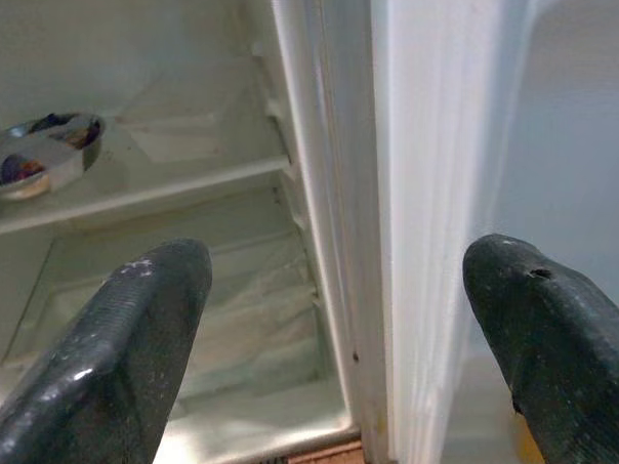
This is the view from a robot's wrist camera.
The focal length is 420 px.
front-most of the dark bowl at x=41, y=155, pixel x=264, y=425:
the dark bowl at x=41, y=155
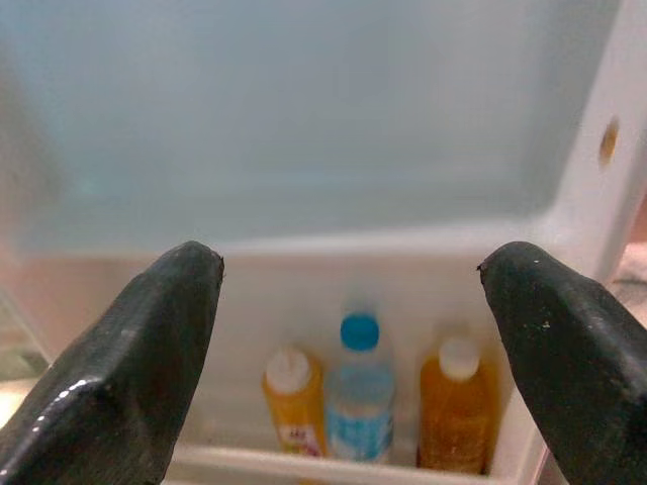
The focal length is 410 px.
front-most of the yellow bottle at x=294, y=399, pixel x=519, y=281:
pixel x=519, y=281
